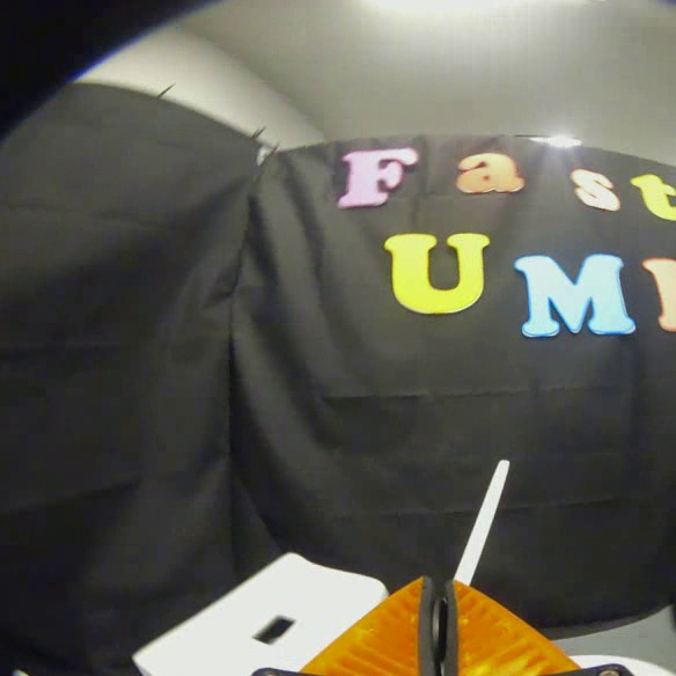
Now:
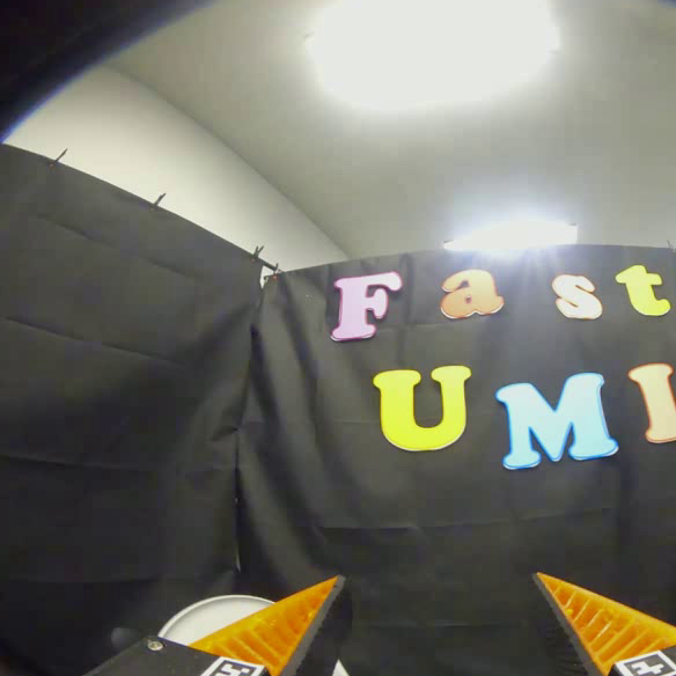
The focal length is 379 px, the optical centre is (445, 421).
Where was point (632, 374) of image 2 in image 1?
[647, 264]
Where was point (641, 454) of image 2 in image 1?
[655, 339]
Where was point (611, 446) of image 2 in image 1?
[629, 324]
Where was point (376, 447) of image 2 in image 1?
[386, 310]
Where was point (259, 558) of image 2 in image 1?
[254, 437]
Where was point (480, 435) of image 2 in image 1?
[498, 302]
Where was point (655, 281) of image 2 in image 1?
[669, 192]
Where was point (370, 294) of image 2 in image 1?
[383, 167]
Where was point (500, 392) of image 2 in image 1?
[519, 262]
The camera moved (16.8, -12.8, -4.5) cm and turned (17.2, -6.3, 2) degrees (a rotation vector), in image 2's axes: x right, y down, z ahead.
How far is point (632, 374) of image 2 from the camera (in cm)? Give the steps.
Same point in image 1: (647, 264)
Lens distortion: too large to triangulate
Depth ≈ 117.0 cm
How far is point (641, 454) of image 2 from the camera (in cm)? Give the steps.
Same point in image 1: (655, 339)
Lens distortion: too large to triangulate
Depth ≈ 107.9 cm
